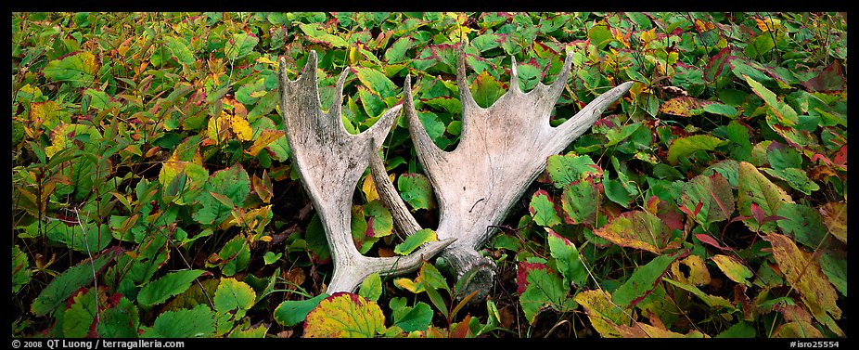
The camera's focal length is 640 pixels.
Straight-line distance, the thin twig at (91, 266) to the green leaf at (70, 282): 0.05 m.
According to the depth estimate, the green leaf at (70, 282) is 1.41 m from the camera.
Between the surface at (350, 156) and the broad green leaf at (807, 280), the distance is 1.11 m.
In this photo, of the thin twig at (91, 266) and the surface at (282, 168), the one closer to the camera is the thin twig at (91, 266).
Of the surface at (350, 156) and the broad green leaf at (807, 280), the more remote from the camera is the surface at (350, 156).
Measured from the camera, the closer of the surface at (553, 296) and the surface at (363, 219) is the surface at (553, 296).
